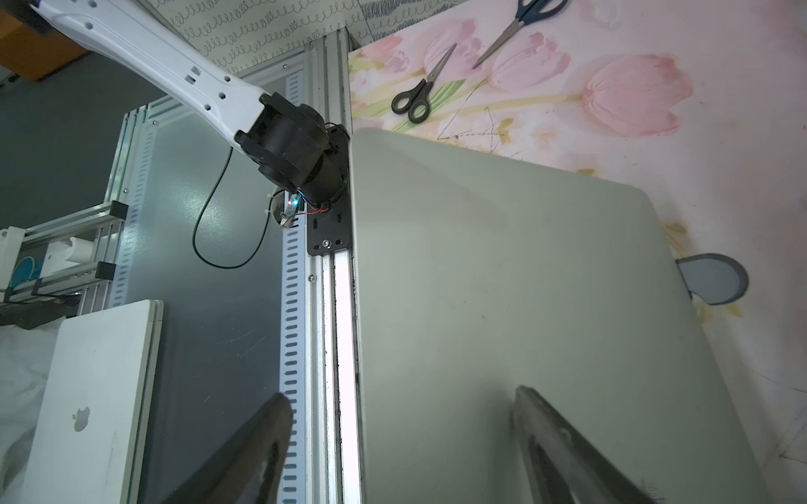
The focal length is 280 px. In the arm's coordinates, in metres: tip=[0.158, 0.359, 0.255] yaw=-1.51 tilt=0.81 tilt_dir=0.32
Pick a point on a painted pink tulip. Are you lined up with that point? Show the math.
Painted pink tulip: pixel (631, 93)
Spot straight below the gripper: (401, 407)
Gap right in the picture ≈ 0.225 m
Gap up in the picture ≈ 0.293 m
Picture right, in the arm's axes = (cos(yaw), sin(yaw)) = (cos(-1.51), sin(-1.51)) = (0.061, -0.998)
Picture up, in the arm's axes = (-sin(yaw), cos(yaw)) = (0.998, 0.061)
Move = gap right × picture right + gap up × picture up = 0.225 × (0.061, -0.998) + 0.293 × (0.998, 0.061) = (0.306, -0.207) m
Goal = tip + move = (0.158, 0.359) + (0.306, -0.207) = (0.464, 0.152) m
Length of the move = √(0.306² + (-0.207)²) = 0.369 m
Lined up (within 0.02 m)? 0.369 ≥ 0.02, so no
